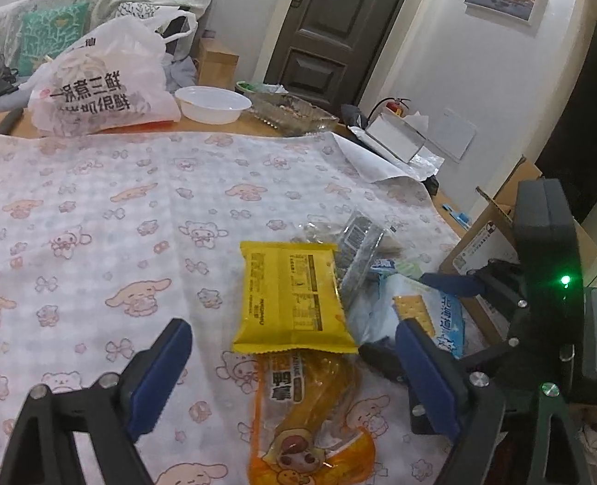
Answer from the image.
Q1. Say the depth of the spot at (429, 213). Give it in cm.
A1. 45.7 centimetres.

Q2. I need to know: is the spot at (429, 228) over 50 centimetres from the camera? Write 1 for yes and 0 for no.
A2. 0

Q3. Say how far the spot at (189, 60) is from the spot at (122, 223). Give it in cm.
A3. 127.1 centimetres.

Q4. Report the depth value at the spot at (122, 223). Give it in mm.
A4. 223 millimetres.

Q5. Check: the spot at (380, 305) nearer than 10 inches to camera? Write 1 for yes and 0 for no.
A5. 1

